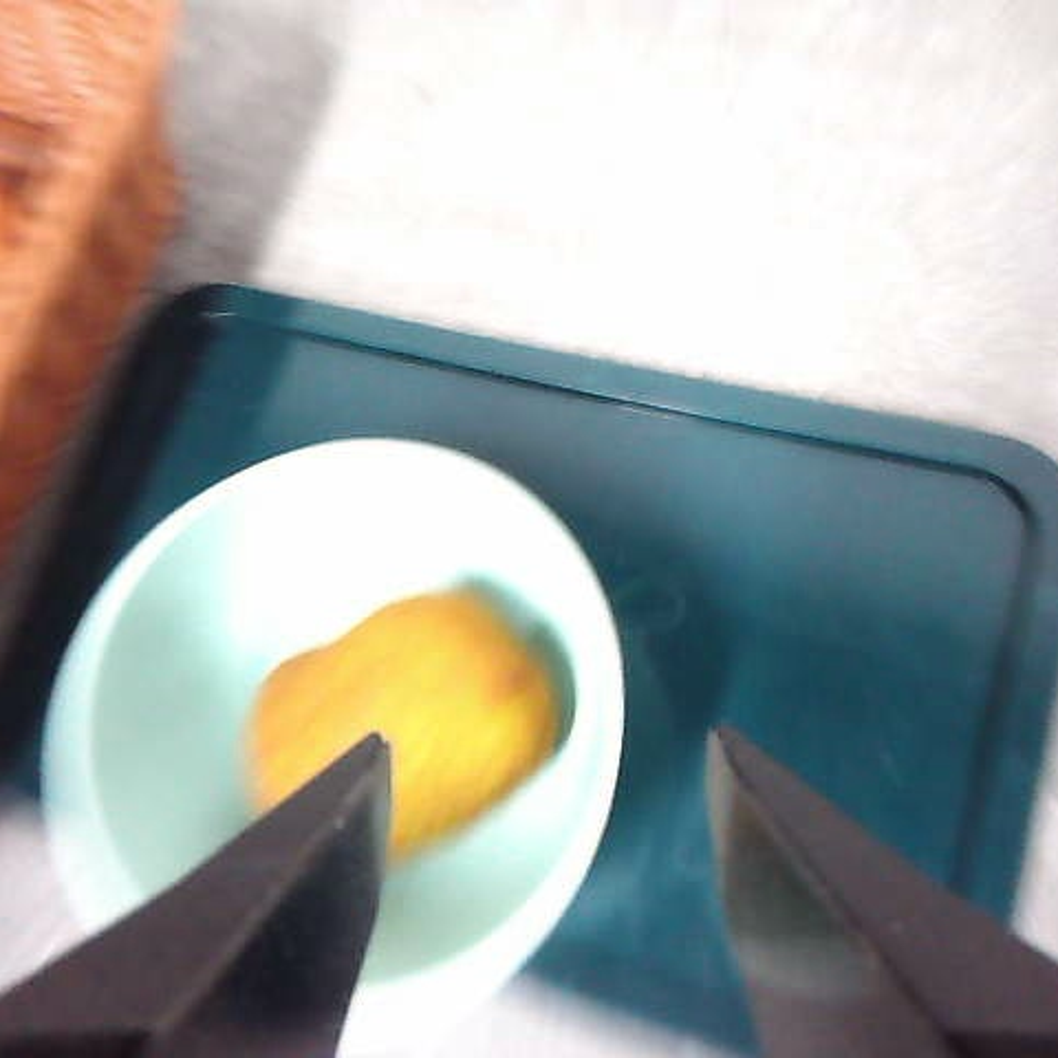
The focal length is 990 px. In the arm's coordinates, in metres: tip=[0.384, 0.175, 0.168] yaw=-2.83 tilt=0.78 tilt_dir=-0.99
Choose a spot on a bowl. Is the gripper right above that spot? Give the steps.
Bowl: pixel (197, 664)
Going straight down, the gripper lands at: (678, 841)
Error right in the picture ≈ -0.109 m
Error up in the picture ≈ 0.038 m
Picture right, in the arm's axes = (cos(yaw), sin(yaw)) = (cos(-2.83), sin(-2.83)) = (-0.952, -0.307)
Picture up, in the arm's axes = (-sin(yaw), cos(yaw)) = (0.307, -0.952)
Move = error right · picture right + error up · picture up = -0.109 · (-0.952, -0.307) + 0.038 · (0.307, -0.952) = (0.115, -0.003) m
Target = tip + move = (0.384, 0.175) + (0.115, -0.003) = (0.499, 0.172) m
Distance to move = √(0.115² + (-0.003)²) = 0.115 m
Lined up (within 0.02 m)? 0.115 ≥ 0.02, so no
